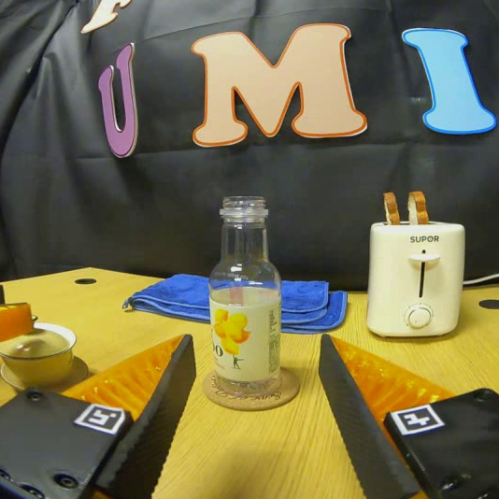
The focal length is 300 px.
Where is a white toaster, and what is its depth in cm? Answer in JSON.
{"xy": [415, 259], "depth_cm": 32.2}
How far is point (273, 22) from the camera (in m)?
0.591
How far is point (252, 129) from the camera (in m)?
0.630
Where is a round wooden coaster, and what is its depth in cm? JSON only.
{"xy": [290, 385], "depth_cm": 25.0}
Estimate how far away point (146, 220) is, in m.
0.755
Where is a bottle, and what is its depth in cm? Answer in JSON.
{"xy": [245, 278], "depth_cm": 22.4}
